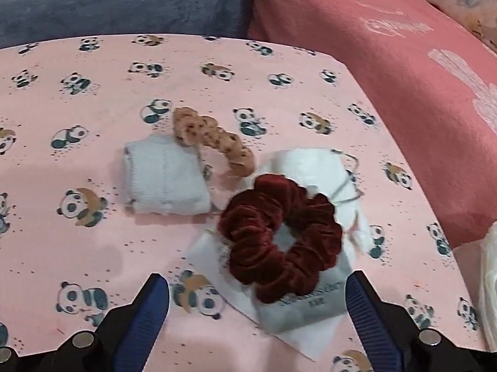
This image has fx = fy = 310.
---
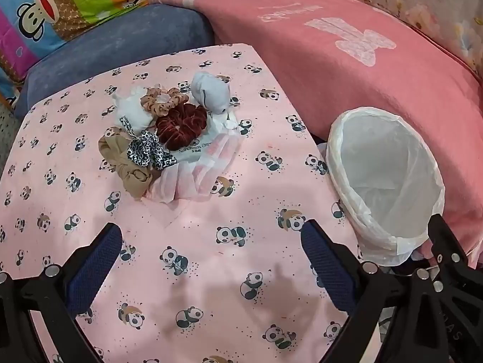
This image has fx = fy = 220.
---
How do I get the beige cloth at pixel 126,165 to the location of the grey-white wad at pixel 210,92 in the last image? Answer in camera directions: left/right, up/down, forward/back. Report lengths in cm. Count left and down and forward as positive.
(-11, -10, +2)

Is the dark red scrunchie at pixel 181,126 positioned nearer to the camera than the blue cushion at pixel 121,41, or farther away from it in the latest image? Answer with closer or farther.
closer

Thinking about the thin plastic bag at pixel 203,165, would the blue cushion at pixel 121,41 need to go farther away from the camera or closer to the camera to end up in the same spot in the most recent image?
closer

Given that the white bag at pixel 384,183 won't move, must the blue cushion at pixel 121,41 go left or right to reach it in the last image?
right

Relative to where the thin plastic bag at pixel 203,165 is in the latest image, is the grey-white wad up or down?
up

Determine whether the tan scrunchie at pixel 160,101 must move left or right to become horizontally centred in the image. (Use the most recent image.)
right

